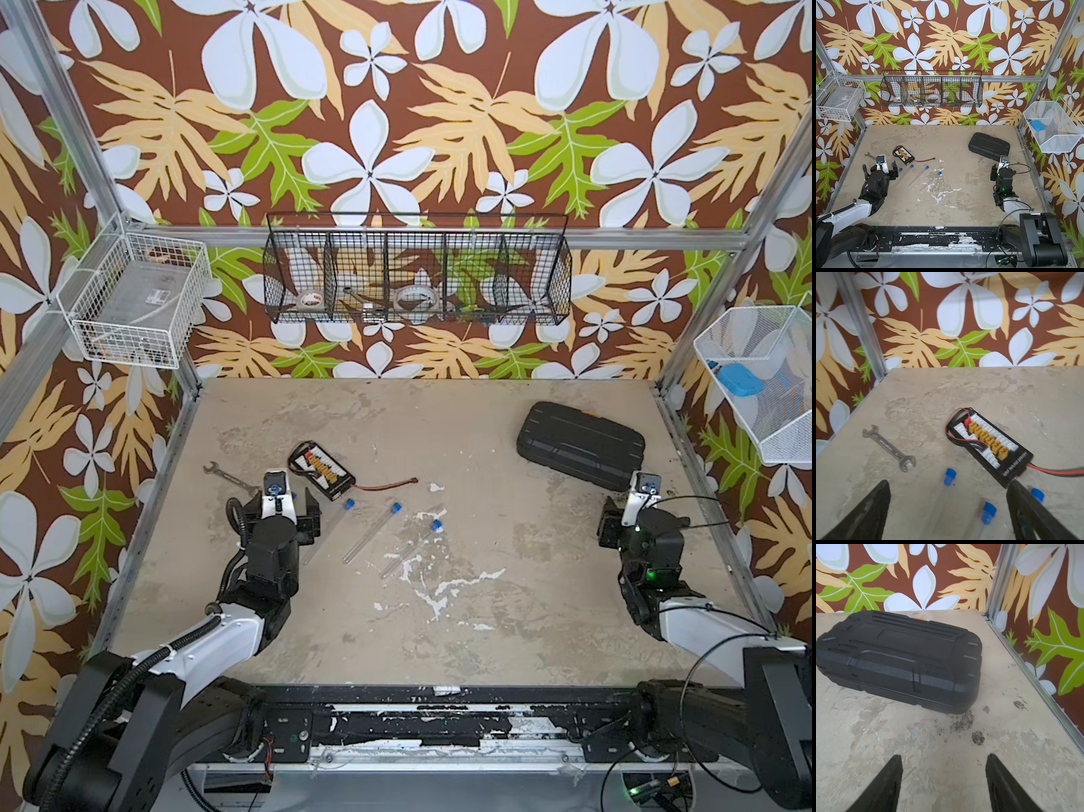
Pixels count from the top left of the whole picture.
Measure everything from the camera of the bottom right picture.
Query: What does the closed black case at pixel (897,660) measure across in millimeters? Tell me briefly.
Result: The real-world width of the closed black case at pixel (897,660) is close to 143 millimeters.
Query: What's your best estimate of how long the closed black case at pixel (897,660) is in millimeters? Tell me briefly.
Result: End to end, the closed black case at pixel (897,660) spans about 241 millimeters.
